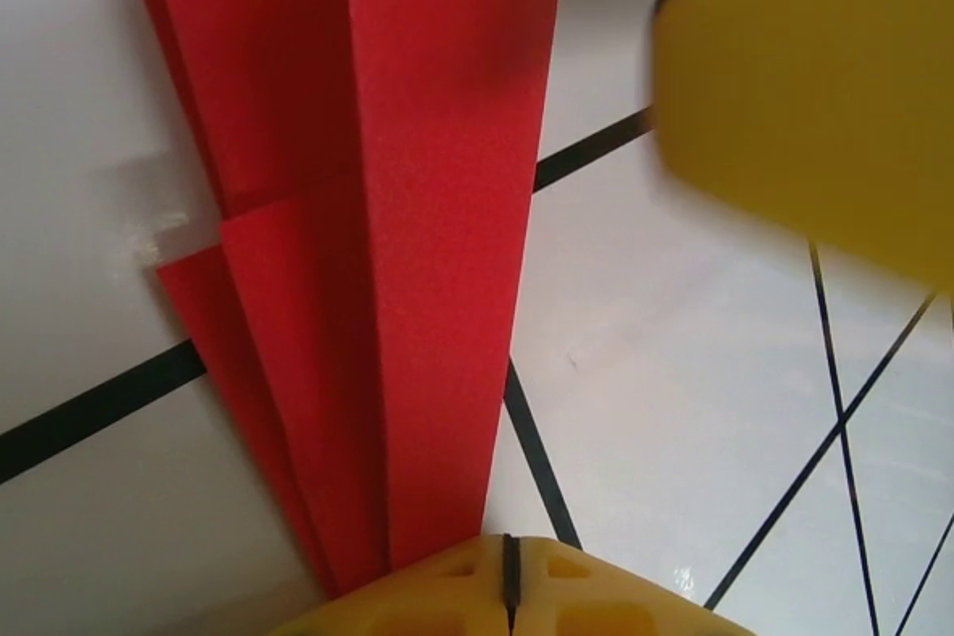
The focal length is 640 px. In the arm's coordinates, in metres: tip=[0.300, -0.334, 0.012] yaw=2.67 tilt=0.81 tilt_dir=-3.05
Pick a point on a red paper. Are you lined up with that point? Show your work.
Red paper: at (199, 283)
Spot straight below the gripper: (496, 561)
Error right in the picture ≈ -0.041 m
Error up in the picture ≈ 0.042 m
Picture right, in the arm's axes = (cos(yaw), sin(yaw)) = (cos(2.67), sin(2.67)) = (-0.891, 0.454)
Picture up, in the arm's axes = (-sin(yaw), cos(yaw)) = (-0.454, -0.891)
Move = error right × picture right + error up × picture up = -0.041 × (-0.891, 0.454) + 0.042 × (-0.454, -0.891) = (0.017, -0.056) m
Target = tip + move = (0.300, -0.334) + (0.017, -0.056) = (0.317, -0.390) m
Distance to move = √(0.017² + (-0.056)²) = 0.059 m
Lined up (within 0.02 m)? 0.059 ≥ 0.02, so no
